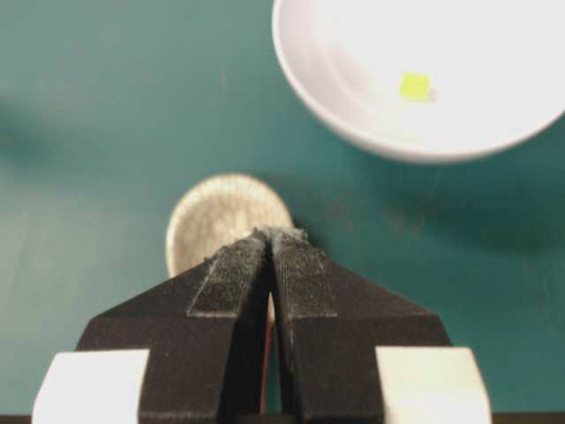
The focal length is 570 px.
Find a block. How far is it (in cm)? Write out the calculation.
Pixel: (415, 87)
Edges: (400, 84), (429, 88)
Apparent span = sqrt((429 - 400)^2 + (88 - 84)^2) = 29 px
Real span ≈ 1.6 cm
Distance from the camera = focal length * real span / apparent span = 570 * 1.6 / 29 = 31.4 cm
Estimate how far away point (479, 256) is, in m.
0.304
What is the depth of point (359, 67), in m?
0.337
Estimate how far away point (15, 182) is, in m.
0.337
